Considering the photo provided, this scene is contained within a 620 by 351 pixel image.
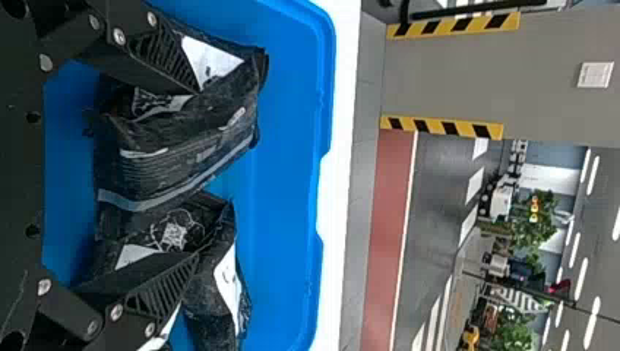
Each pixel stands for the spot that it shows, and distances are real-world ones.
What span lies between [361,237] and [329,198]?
208.0 cm

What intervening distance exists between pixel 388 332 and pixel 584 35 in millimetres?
3077

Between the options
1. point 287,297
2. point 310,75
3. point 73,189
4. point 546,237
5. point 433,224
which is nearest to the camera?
point 73,189

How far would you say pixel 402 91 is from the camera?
2203mm

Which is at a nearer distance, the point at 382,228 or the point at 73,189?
the point at 73,189

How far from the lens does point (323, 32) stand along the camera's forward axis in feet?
0.876

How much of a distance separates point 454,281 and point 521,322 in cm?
538.1

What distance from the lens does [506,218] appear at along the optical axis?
8.066 meters

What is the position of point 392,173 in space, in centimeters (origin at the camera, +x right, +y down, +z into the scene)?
(73.4, -0.9, 282.9)

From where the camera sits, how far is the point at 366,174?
2.323m

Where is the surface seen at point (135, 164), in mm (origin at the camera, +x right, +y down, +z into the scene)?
(-90, -5, 162)

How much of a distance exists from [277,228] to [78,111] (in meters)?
0.186

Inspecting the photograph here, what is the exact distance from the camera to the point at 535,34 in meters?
1.728

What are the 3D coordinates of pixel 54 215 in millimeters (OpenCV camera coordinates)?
(-162, 26, 199)

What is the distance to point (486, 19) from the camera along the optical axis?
1855 mm

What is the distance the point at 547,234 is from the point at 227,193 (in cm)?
990.8

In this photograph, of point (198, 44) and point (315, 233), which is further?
point (315, 233)

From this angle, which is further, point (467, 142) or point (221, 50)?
point (467, 142)

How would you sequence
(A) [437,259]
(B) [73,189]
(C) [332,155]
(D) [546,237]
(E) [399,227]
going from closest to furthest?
(B) [73,189] → (C) [332,155] → (E) [399,227] → (A) [437,259] → (D) [546,237]

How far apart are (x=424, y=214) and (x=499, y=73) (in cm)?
233.5

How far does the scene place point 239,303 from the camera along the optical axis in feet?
0.846

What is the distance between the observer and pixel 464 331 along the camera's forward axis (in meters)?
8.870

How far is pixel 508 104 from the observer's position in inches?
72.72
